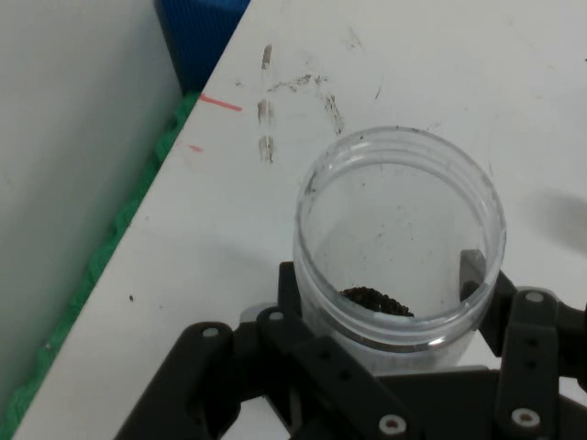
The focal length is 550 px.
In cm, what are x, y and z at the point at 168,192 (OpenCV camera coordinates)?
(-8.3, -1.8, 36.3)

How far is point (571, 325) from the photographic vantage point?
0.144m

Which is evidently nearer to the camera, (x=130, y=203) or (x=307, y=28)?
(x=307, y=28)

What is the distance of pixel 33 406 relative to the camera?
307mm

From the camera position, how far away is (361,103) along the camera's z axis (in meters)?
0.394

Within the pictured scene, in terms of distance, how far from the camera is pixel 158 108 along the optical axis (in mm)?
640

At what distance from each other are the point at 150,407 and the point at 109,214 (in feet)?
1.683

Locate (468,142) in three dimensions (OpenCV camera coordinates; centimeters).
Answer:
(11.8, -5.2, 37.8)

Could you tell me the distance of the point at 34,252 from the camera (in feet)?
1.622

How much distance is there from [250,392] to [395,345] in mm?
41

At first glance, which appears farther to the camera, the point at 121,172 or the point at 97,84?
the point at 121,172

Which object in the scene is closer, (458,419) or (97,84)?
(458,419)

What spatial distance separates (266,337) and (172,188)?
24.6cm

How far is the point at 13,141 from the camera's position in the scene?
0.434 metres

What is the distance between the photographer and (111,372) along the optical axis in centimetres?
31.4

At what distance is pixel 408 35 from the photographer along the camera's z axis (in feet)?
1.379

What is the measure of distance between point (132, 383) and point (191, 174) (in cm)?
13.6

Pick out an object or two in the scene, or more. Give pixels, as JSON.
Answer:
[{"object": "jar", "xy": [399, 239]}]
